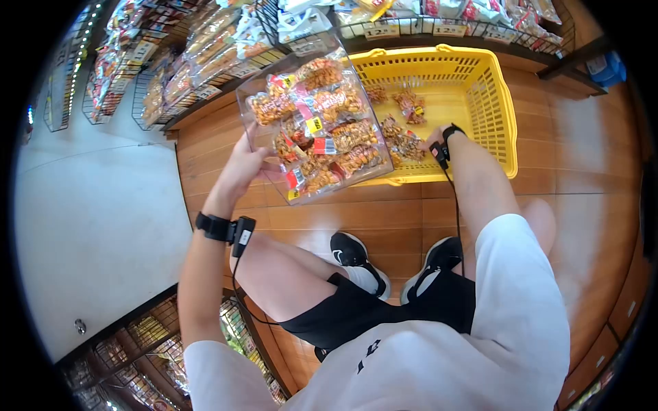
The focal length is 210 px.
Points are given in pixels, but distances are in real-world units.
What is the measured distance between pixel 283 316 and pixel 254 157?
0.328m

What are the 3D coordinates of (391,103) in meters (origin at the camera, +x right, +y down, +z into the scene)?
(0.173, -0.356, 0.613)

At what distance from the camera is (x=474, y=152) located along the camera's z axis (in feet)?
0.912

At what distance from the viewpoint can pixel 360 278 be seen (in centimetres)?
62.9

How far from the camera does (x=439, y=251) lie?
26.17 inches

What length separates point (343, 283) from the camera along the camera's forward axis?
478mm

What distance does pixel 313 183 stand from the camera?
0.391 metres

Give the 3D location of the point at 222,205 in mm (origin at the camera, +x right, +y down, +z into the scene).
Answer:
(-177, -9, 287)

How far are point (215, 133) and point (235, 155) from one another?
84.3cm

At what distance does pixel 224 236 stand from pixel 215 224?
26 mm

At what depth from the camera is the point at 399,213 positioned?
2.321ft

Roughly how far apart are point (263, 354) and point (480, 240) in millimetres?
1369

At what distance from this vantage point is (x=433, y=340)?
19.9 centimetres

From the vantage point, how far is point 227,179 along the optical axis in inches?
11.25

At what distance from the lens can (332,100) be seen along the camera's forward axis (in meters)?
0.314

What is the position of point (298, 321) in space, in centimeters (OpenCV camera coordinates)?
(-9.4, 25.8, 44.0)

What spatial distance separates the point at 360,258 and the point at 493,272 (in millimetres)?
543
